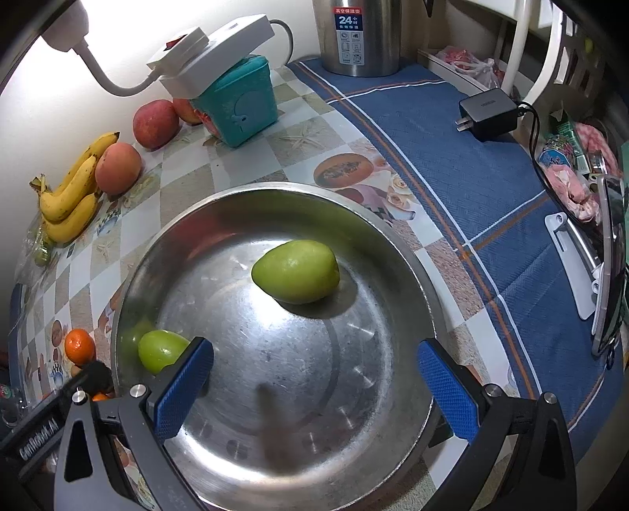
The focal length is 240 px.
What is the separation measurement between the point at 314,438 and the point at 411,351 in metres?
0.085

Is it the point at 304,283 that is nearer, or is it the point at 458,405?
the point at 458,405

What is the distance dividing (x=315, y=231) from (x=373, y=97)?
21.3cm

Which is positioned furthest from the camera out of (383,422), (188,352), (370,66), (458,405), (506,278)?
(370,66)

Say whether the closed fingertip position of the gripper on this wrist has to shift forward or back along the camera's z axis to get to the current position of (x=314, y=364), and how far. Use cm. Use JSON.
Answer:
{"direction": "forward", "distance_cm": 2.0}

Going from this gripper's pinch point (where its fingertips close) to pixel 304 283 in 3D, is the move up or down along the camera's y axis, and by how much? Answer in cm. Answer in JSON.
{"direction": "up", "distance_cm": 2.9}

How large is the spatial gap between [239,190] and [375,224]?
9.9cm

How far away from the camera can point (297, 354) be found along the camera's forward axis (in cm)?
15.3

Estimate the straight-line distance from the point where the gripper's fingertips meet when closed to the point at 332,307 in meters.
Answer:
0.035

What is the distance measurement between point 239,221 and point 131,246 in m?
0.143

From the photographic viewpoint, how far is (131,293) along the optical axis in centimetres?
15.4

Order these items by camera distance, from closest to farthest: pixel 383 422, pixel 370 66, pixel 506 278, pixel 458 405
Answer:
pixel 458 405 → pixel 383 422 → pixel 506 278 → pixel 370 66

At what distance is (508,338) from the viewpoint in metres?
0.130

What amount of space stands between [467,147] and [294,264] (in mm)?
226

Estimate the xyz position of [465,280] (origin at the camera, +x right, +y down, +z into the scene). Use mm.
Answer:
(111, 7, 151)

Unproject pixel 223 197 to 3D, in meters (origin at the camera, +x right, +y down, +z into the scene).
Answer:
(-0.067, -0.054, 0.164)

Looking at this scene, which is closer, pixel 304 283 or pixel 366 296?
pixel 304 283

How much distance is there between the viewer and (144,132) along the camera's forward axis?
22.9cm

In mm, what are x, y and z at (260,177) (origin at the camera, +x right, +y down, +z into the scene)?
(-49, -86, 209)

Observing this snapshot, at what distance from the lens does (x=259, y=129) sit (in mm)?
230

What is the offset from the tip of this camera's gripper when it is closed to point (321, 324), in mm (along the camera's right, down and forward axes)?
(4, -1, 28)

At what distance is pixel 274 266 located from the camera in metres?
0.141

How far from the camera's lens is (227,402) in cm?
14.6

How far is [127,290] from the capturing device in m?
0.151

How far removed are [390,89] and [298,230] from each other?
25.3 cm

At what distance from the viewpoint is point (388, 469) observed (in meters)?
0.094

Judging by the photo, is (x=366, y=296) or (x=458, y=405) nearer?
(x=458, y=405)
